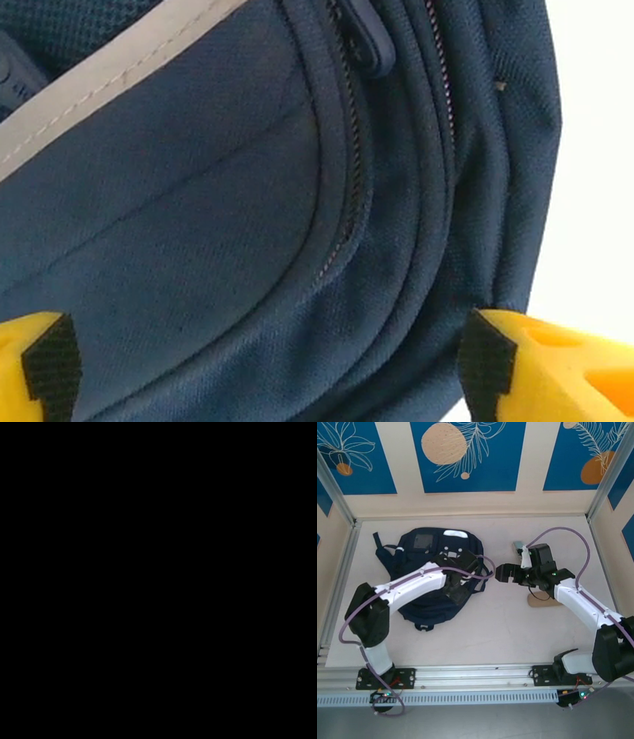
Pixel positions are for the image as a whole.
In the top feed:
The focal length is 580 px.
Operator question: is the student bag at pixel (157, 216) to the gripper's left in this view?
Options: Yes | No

Yes

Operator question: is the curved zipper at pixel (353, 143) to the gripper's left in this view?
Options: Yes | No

No

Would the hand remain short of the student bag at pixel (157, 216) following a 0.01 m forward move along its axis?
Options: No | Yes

Yes

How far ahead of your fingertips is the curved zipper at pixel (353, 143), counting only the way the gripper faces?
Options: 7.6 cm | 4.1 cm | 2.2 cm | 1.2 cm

2.2 cm

